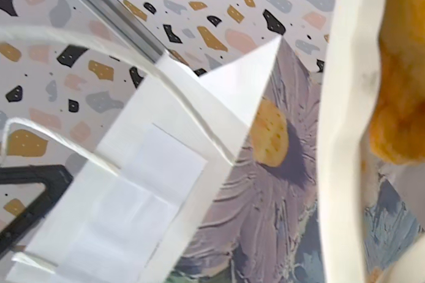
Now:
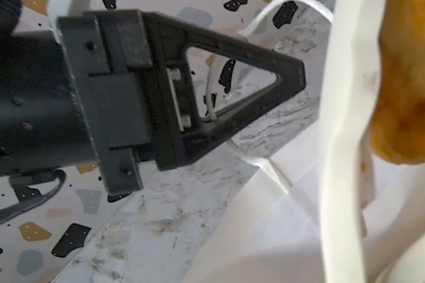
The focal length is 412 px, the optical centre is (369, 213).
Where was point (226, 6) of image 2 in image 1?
hidden
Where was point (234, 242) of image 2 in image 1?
out of view
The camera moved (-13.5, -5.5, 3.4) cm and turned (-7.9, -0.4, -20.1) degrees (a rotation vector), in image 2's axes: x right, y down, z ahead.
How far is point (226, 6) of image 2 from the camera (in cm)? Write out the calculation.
Same point in image 1: hidden, so can't triangulate
Depth ≈ 66.6 cm
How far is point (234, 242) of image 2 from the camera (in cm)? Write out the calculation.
Same point in image 1: out of view, so can't triangulate
Depth ≈ 19.2 cm
